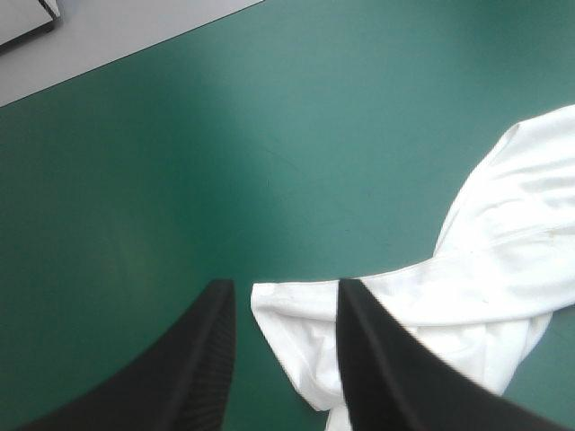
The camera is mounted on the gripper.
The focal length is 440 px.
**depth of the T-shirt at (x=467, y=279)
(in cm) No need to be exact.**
43

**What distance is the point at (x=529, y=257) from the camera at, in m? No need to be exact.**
0.43

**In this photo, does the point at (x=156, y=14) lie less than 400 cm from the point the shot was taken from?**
yes

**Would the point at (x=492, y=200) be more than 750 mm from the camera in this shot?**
no

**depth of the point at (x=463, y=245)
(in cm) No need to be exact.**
44

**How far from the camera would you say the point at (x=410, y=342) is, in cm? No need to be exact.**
9

